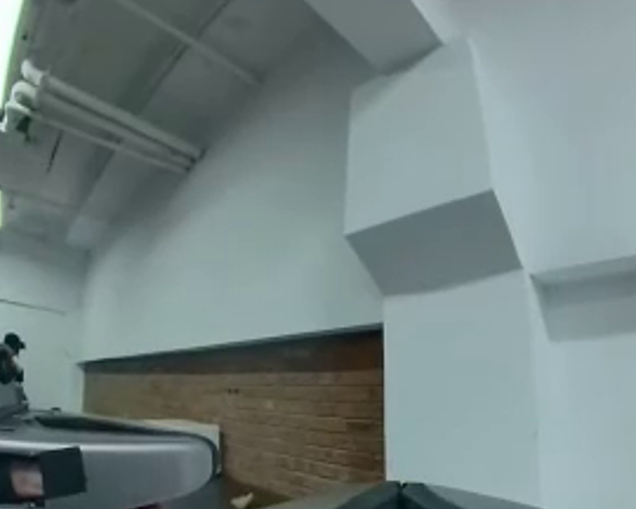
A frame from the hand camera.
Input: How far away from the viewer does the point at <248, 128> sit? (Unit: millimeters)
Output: Roughly 2154mm.
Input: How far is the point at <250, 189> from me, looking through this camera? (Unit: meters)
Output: Roughly 1.871m.
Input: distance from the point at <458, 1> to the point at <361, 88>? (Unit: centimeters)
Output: Roughly 60.2cm.
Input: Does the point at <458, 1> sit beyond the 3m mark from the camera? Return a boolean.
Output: False
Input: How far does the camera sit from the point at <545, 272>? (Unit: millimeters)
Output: Roughly 701mm.
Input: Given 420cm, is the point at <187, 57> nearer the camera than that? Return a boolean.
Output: True
